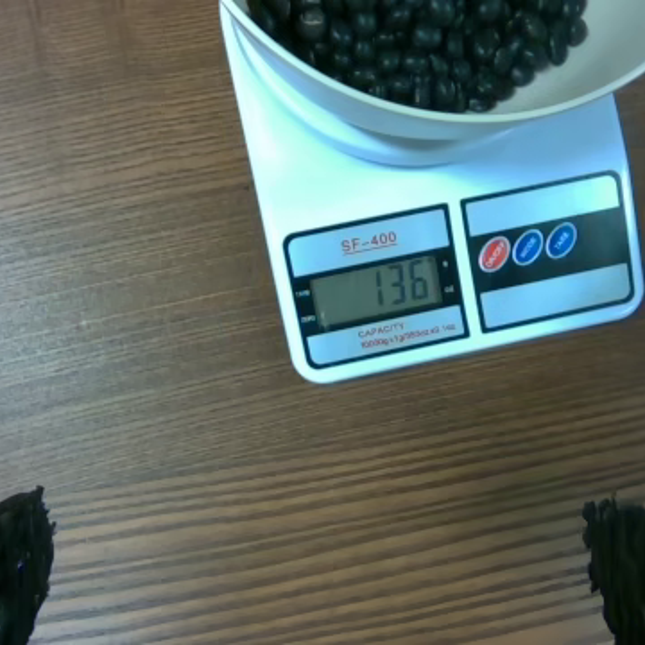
Aligning the TCP with the scale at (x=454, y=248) requires a shift to the right.
Before approaching the bowl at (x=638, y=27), the arm must first move 9.6 cm right and 7.6 cm up.
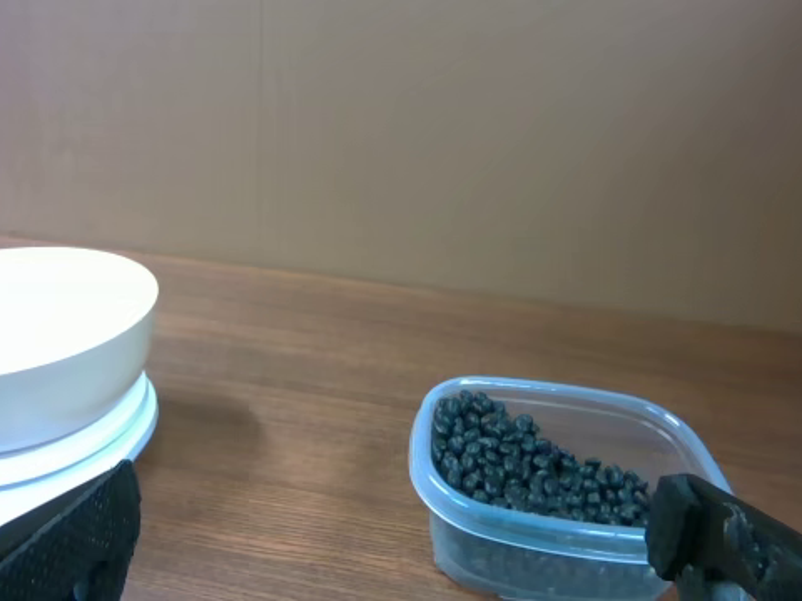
Aligning the TCP with the bowl at (x=14, y=326) requires a shift to the left.
